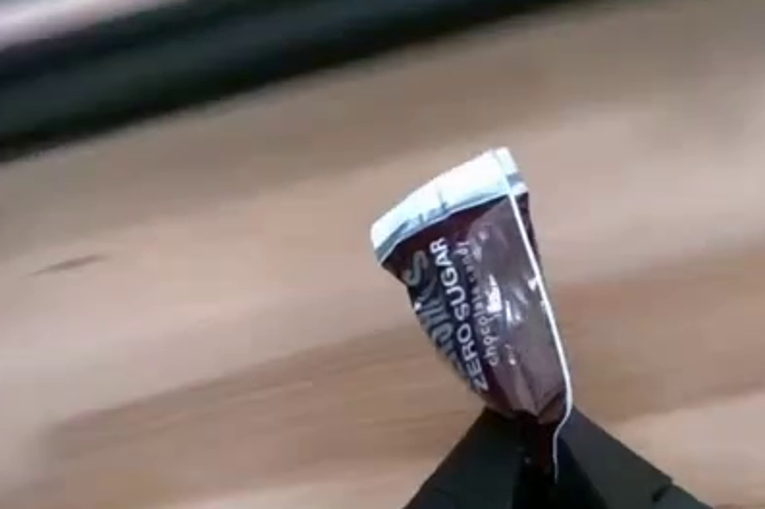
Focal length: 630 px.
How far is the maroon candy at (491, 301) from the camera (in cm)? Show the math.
True size ≈ 4.4 cm
Edge pixels: (431, 181), (552, 423)
Size in pixels = √((552 - 431)² + (423 - 181)²) = 271 px
Distance from the camera = focal length × true size / size in pixels = 630 × 4.4 / 271 = 10.2 cm
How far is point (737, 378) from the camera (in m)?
0.138
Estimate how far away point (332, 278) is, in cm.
15.1
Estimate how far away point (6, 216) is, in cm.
16.2
